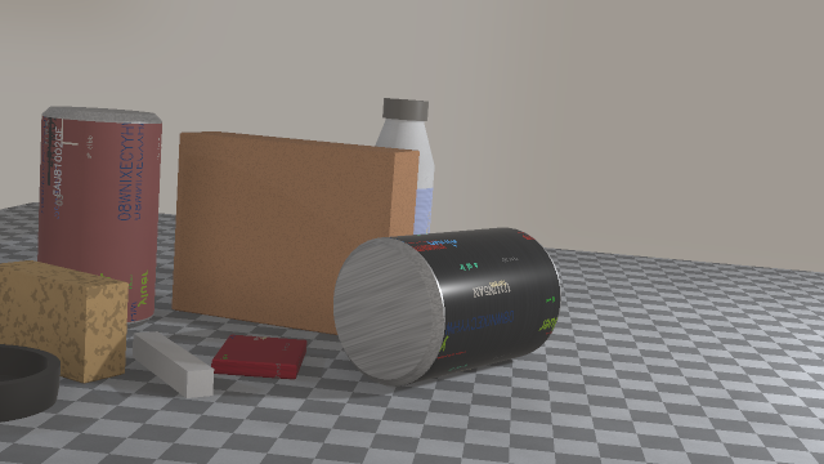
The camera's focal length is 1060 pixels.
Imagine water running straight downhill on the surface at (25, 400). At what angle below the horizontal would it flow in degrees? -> 86
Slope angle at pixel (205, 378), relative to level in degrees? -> 90
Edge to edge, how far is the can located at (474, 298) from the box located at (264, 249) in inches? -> 0.9
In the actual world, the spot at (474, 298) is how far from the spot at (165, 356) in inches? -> 6.0
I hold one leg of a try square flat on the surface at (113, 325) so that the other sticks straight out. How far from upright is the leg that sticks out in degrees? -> 90
